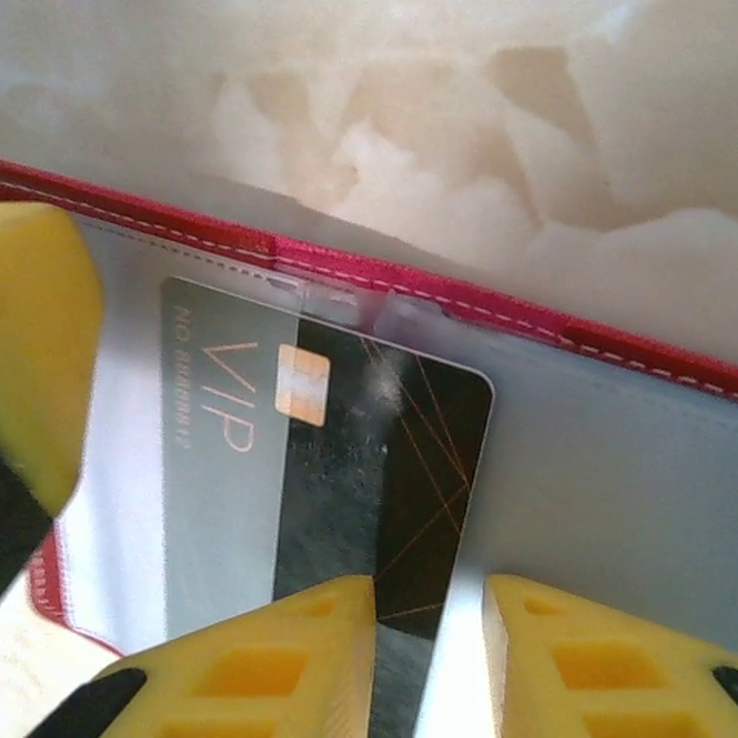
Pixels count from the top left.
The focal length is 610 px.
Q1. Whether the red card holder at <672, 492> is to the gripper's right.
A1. Yes.

